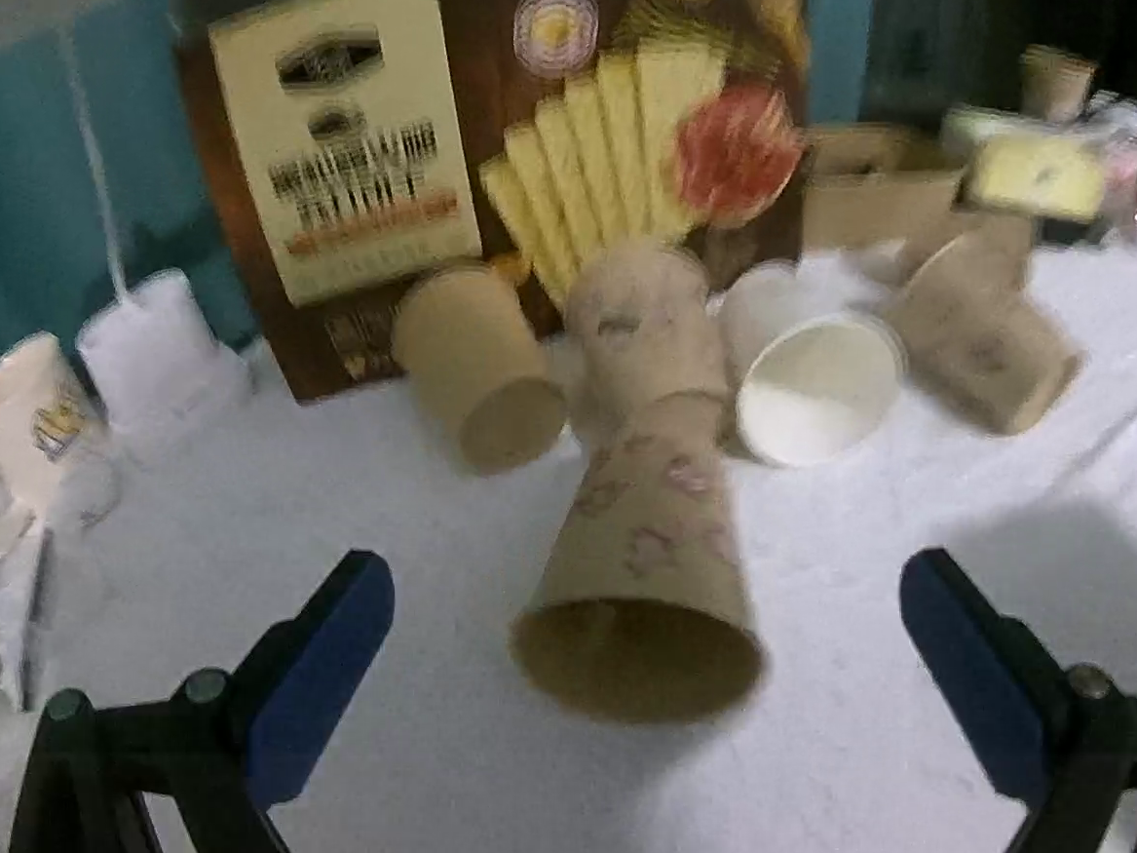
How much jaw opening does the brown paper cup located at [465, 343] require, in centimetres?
6.1
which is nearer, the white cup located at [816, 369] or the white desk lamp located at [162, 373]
white cup
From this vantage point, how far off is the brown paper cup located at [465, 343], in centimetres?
25.6
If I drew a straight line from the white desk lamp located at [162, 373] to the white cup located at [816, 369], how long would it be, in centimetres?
37.6
